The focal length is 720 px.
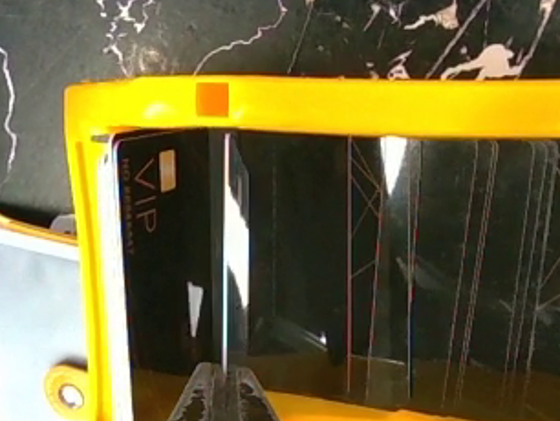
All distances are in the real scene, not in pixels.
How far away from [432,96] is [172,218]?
92 millimetres

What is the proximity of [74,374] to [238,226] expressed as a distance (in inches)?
2.92

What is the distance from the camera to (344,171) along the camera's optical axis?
0.218m

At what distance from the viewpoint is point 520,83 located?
0.136m

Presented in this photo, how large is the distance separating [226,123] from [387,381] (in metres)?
0.117

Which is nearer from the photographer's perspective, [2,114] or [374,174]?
[374,174]

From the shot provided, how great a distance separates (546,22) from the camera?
0.687 ft

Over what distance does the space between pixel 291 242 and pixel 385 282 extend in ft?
0.103

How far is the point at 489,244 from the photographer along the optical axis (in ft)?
0.710

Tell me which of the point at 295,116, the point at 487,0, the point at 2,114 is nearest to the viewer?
the point at 295,116

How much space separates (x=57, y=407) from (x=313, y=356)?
0.090 m

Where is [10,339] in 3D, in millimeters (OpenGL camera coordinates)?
(-93, -44, -238)

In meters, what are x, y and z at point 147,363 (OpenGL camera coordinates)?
(-0.037, -0.043, -0.195)

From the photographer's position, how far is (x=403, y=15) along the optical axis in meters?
0.215

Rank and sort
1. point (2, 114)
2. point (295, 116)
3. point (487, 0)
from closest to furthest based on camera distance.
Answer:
point (295, 116), point (487, 0), point (2, 114)

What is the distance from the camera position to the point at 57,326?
0.232 m

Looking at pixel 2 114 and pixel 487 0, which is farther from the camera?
pixel 2 114

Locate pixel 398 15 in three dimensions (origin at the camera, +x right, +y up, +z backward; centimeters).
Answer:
(3.3, 5.5, -21.5)

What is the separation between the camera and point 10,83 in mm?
237

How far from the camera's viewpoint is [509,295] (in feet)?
0.713

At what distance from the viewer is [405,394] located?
0.746 feet

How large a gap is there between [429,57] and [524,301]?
7.7 cm

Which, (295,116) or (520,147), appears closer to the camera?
(295,116)
